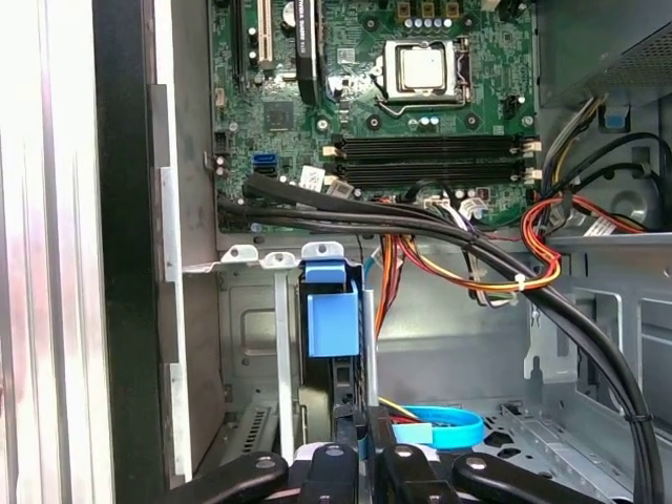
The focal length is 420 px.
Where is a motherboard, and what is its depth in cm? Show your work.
Position in the image: (349, 99)
Edges: (213, 112), (533, 112)
Span in the image = 533 − 213 = 320 px
Real span ≈ 24.6 cm
Distance = focal length × real span / span in the image = 420 × 24.6 / 320 = 32.3 cm
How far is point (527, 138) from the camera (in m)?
0.31
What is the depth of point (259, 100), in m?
0.31
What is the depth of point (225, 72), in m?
0.31
